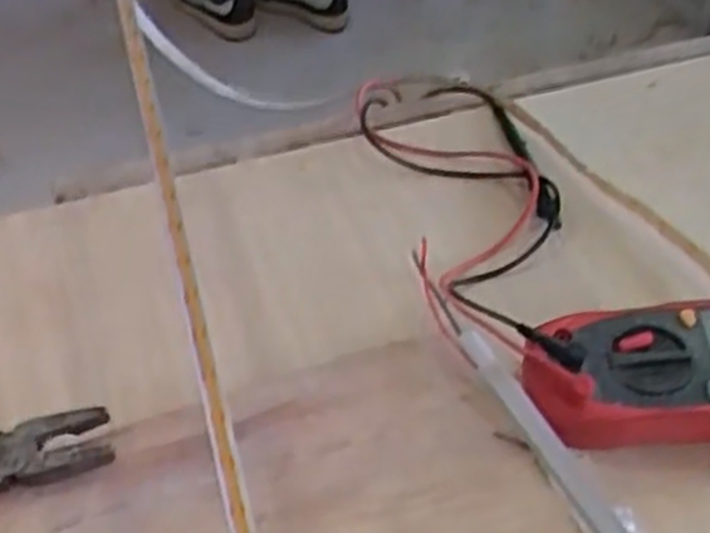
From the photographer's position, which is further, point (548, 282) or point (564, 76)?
point (564, 76)

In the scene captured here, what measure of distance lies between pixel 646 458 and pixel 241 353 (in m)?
0.21

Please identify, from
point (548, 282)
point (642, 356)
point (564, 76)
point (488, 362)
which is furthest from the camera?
point (564, 76)

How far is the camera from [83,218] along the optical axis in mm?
576

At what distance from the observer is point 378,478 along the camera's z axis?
18.72 inches

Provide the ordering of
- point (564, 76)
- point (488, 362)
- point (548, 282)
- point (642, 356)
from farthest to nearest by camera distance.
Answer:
point (564, 76) > point (548, 282) > point (642, 356) > point (488, 362)

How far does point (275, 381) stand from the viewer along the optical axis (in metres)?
0.51

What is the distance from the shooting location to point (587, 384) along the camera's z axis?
47.2 centimetres

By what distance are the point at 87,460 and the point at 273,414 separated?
0.09 m

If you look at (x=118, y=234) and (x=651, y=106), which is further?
(x=651, y=106)

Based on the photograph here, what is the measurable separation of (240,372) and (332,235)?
0.11 meters

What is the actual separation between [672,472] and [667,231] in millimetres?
147

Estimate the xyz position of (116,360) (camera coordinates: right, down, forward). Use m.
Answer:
(-0.128, 0.050, 0.530)

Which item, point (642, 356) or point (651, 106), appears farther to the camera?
point (651, 106)

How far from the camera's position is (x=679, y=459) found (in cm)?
48.4

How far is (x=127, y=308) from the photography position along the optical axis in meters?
0.54

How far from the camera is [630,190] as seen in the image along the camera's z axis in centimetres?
58.5

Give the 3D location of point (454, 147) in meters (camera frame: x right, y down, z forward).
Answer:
(0.064, -0.077, 0.635)

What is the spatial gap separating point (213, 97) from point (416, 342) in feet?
1.06

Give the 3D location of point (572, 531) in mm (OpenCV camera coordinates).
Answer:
(102, 124, 461)

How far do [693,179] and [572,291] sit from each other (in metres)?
0.12

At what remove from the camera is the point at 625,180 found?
591mm

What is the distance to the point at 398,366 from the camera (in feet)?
1.69
